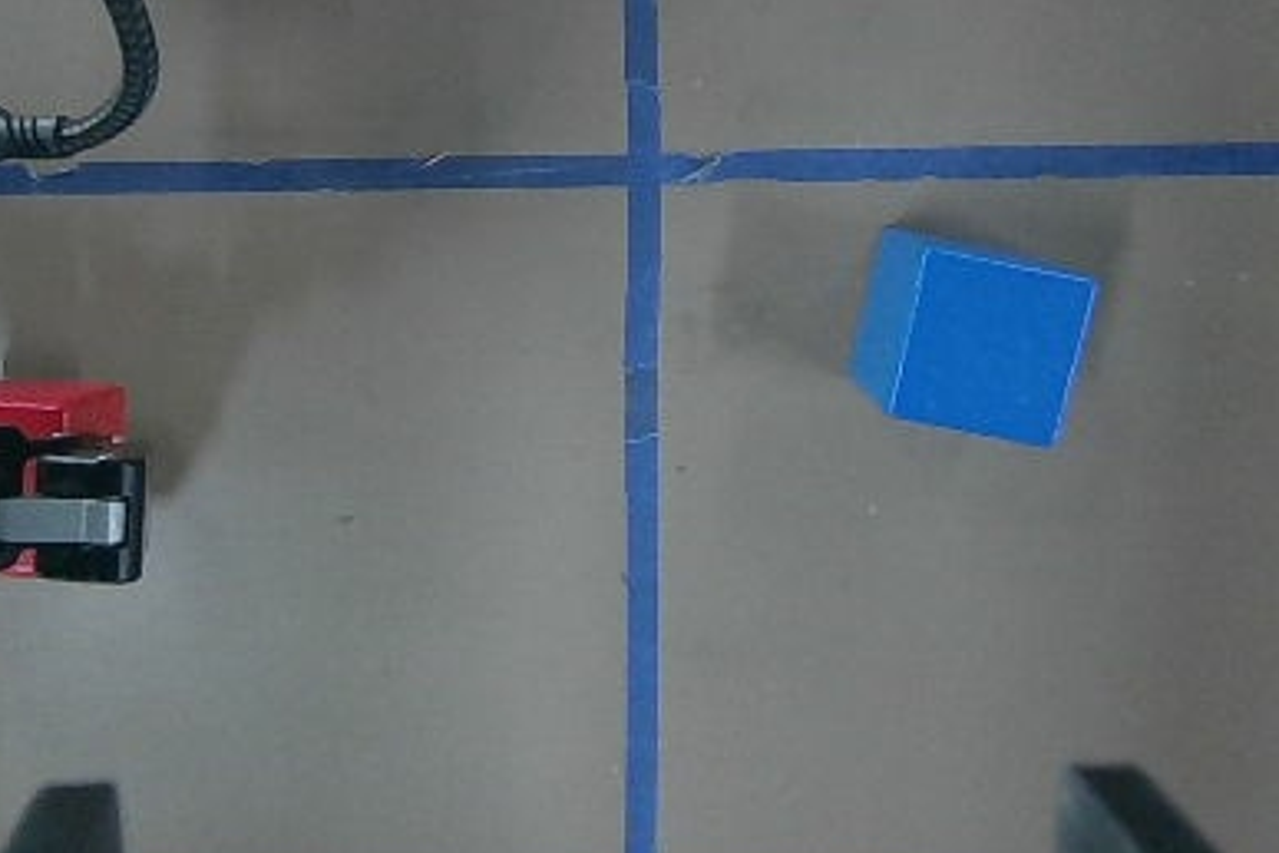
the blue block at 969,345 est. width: 2.5 in
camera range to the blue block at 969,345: 16.6 in
